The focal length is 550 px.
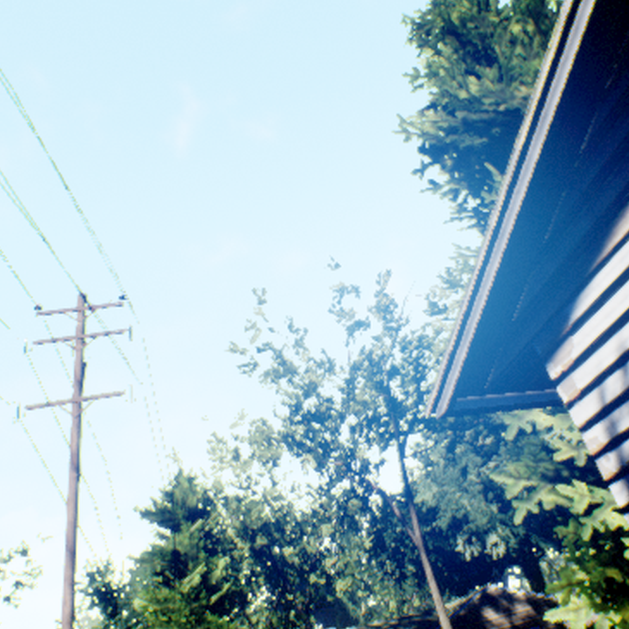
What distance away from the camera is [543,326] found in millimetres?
5009

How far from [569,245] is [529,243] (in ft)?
1.21

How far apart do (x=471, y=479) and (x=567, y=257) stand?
4842 cm

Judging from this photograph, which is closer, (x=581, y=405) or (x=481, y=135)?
(x=581, y=405)

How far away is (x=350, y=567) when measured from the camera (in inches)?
2210

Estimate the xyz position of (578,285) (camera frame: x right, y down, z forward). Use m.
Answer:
(2.27, -0.26, 4.60)

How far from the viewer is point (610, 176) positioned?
4241mm

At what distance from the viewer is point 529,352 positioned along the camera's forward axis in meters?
5.36

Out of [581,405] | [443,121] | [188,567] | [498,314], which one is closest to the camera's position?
[581,405]

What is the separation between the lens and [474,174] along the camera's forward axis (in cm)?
1422

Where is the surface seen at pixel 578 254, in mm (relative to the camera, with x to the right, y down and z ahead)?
(2269, -522, 4589)

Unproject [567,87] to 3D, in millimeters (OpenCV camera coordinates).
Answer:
(1926, -1726, 4031)

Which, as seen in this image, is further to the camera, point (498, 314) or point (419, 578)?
point (419, 578)

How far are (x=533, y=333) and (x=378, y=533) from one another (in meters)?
32.1

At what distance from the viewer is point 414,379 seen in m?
32.6

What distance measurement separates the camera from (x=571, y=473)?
10937mm

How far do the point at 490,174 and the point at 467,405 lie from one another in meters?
9.93

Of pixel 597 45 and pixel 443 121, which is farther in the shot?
pixel 443 121

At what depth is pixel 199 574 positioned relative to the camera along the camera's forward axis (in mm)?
30483

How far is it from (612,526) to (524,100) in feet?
32.7

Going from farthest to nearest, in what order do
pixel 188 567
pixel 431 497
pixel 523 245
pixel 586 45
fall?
pixel 431 497 > pixel 188 567 > pixel 523 245 > pixel 586 45

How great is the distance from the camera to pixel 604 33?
158 inches

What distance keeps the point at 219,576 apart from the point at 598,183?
32.4 m
